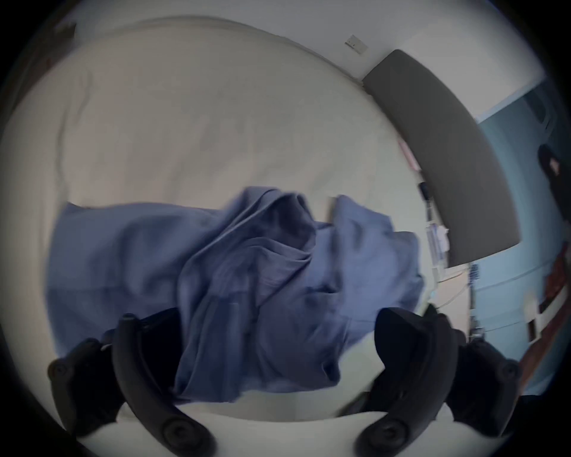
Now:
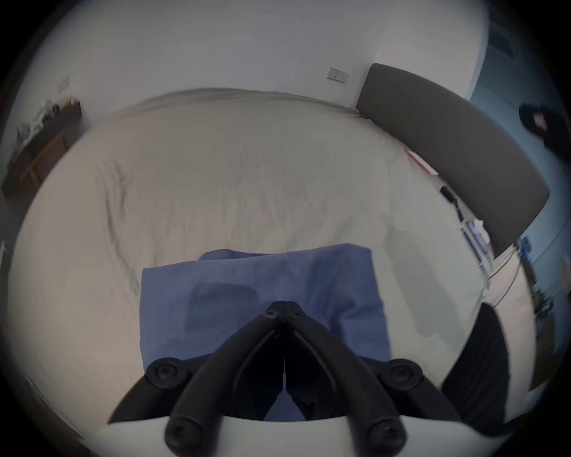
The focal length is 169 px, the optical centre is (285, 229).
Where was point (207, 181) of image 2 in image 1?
[182, 96]
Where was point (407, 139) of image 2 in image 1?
[402, 129]
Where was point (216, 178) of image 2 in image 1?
[194, 95]
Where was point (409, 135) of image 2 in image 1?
[406, 126]
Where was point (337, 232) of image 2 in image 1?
[315, 185]
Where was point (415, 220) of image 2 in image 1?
[391, 202]
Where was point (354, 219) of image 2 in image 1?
[335, 178]
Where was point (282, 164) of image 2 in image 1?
[271, 100]
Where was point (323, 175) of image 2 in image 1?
[313, 125]
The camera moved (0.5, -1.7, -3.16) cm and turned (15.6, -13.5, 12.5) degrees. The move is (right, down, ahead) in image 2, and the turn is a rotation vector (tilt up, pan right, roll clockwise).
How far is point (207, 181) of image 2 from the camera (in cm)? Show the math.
In image 1: (182, 96)
Lens distortion: too large to triangulate
Depth by eye: about 24.6 cm
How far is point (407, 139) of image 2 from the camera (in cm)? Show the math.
In image 1: (402, 129)
Lens distortion: too large to triangulate
Depth by eye: about 79.5 cm
